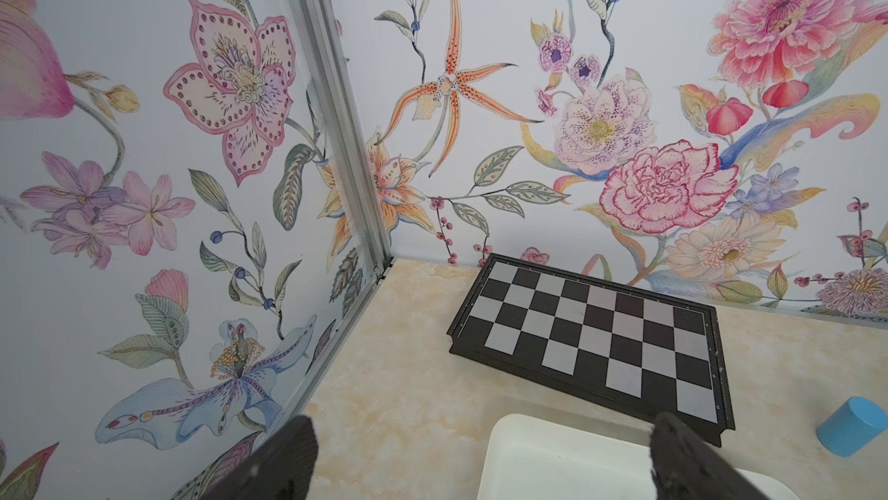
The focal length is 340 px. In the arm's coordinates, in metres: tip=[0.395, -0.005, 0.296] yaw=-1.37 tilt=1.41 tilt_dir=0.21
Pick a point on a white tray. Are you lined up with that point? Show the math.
White tray: pixel (566, 498)
Where the gripper would land if lowered vertically: below the picture
Gap right in the picture ≈ 0.070 m
Gap up in the picture ≈ 0.080 m
Picture right, in the arm's axes = (cos(yaw), sin(yaw)) = (cos(-1.37), sin(-1.37)) = (0.199, -0.980)
Picture up, in the arm's axes = (-sin(yaw), cos(yaw)) = (0.980, 0.199)
Move = gap right * picture right + gap up * picture up = 0.070 * (0.199, -0.980) + 0.080 * (0.980, 0.199) = (0.092, -0.053) m
New position = tip + move = (0.395, -0.005) + (0.092, -0.053) = (0.487, -0.058) m
Distance to move = sqrt(0.092^2 + (-0.053)^2) = 0.106 m
Lined up (within 0.02 m)? 0.106 >= 0.02, so no
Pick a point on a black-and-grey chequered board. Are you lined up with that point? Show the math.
Black-and-grey chequered board: pixel (620, 345)
Where the gripper would land if lowered vertically: below the picture
Gap right in the picture ≈ 0.156 m
Gap up in the picture ≈ 0.214 m
Picture right, in the arm's axes = (cos(yaw), sin(yaw)) = (cos(-1.37), sin(-1.37)) = (0.199, -0.980)
Picture up, in the arm's axes = (-sin(yaw), cos(yaw)) = (0.980, 0.199)
Move = gap right * picture right + gap up * picture up = 0.156 * (0.199, -0.980) + 0.214 * (0.980, 0.199) = (0.241, -0.110) m
New position = tip + move = (0.395, -0.005) + (0.241, -0.110) = (0.636, -0.115) m
Distance to move = sqrt(0.241^2 + (-0.110)^2) = 0.265 m
Lined up (within 0.02 m)? 0.265 >= 0.02, so no
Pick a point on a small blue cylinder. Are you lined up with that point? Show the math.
Small blue cylinder: pixel (861, 419)
Where the gripper would land if lowered vertically: below the picture
Gap right in the picture ≈ 0.345 m
Gap up in the picture ≈ 0.117 m
Picture right, in the arm's axes = (cos(yaw), sin(yaw)) = (cos(-1.37), sin(-1.37)) = (0.199, -0.980)
Picture up, in the arm's axes = (-sin(yaw), cos(yaw)) = (0.980, 0.199)
Move = gap right * picture right + gap up * picture up = 0.345 * (0.199, -0.980) + 0.117 * (0.980, 0.199) = (0.183, -0.315) m
New position = tip + move = (0.395, -0.005) + (0.183, -0.315) = (0.578, -0.320) m
Distance to move = sqrt(0.183^2 + (-0.315)^2) = 0.364 m
Lined up (within 0.02 m)? 0.364 >= 0.02, so no
